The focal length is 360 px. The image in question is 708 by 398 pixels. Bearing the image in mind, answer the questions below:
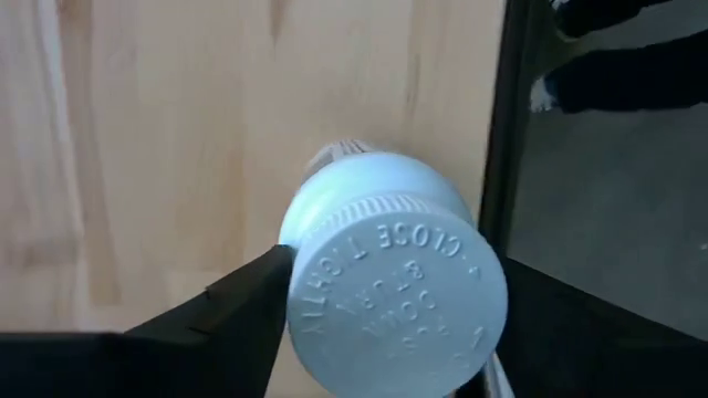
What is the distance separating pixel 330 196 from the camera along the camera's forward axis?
10.0cm

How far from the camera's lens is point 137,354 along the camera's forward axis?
0.040m

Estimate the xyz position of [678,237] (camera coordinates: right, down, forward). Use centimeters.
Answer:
(98.3, 10.7, 108.1)

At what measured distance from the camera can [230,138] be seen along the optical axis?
0.193m

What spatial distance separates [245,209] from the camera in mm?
202

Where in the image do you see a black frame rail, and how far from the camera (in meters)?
[503,123], 0.207 meters

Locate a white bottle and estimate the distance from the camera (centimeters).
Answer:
(387, 278), 8.0 centimeters

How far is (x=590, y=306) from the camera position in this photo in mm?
68

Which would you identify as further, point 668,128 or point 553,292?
point 668,128

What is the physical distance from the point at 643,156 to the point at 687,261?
0.391 metres

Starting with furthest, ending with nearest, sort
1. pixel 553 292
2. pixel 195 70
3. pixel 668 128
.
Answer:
pixel 668 128 → pixel 195 70 → pixel 553 292

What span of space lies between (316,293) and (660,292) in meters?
1.452

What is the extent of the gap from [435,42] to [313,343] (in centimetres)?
17.4

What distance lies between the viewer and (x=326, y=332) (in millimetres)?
82

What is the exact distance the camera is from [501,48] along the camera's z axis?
0.201 m

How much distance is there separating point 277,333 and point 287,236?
28mm

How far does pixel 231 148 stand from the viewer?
19.4 cm

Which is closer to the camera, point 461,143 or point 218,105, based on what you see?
point 218,105

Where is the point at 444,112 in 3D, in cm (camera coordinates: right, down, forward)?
(5.0, -5.1, 20.5)
